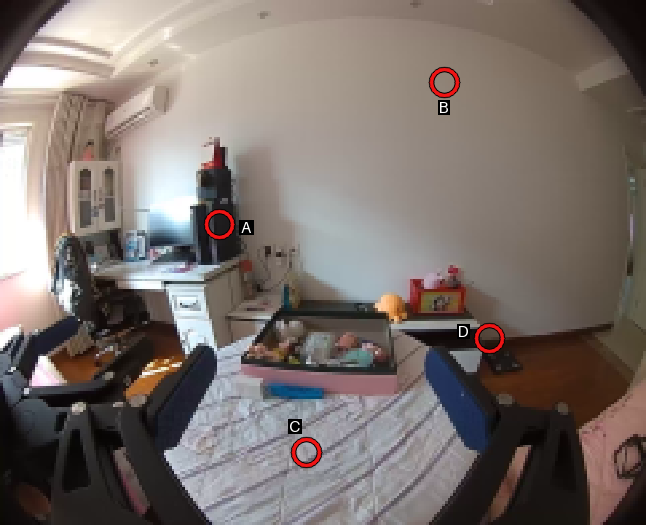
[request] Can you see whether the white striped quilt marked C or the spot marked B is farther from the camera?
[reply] The spot marked B is farther.
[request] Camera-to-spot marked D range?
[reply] Roughly 1.5 meters from the viewpoint.
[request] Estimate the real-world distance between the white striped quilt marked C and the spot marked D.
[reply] Best guess: 1.8 meters.
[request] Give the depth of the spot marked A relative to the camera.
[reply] Approximately 1.4 meters.
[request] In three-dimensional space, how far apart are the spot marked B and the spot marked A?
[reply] Just about 1.8 meters.
